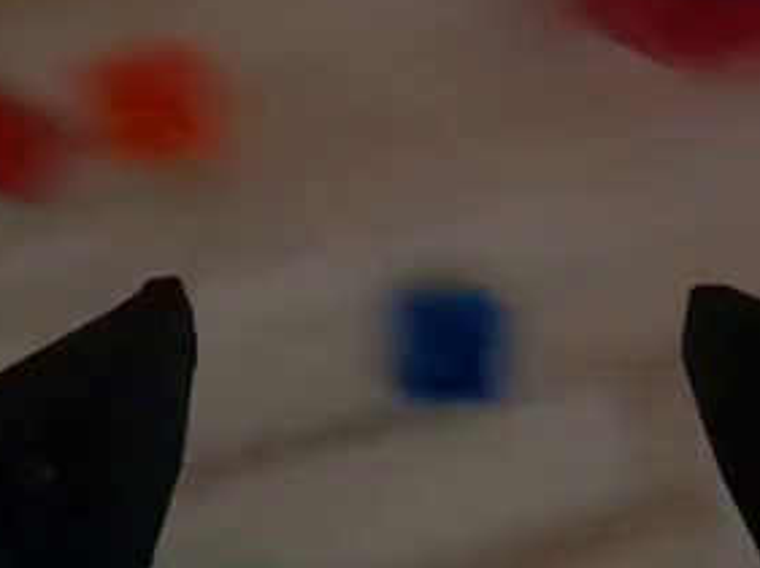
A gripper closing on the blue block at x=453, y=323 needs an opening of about 36 millimeters.
